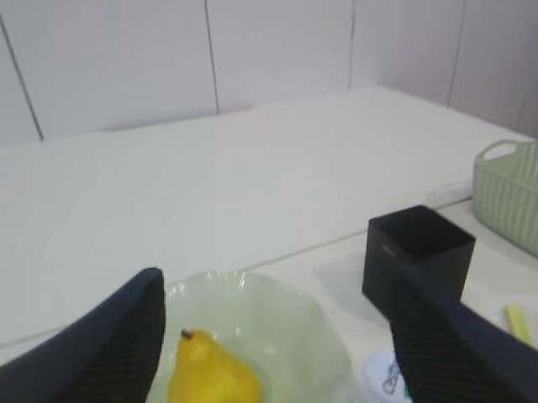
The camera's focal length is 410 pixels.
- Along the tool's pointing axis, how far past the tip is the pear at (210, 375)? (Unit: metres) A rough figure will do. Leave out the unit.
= 0.13
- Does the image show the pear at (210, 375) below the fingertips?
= yes
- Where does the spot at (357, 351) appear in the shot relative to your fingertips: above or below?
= below
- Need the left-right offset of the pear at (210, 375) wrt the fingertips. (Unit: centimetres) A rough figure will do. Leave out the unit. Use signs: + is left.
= +5
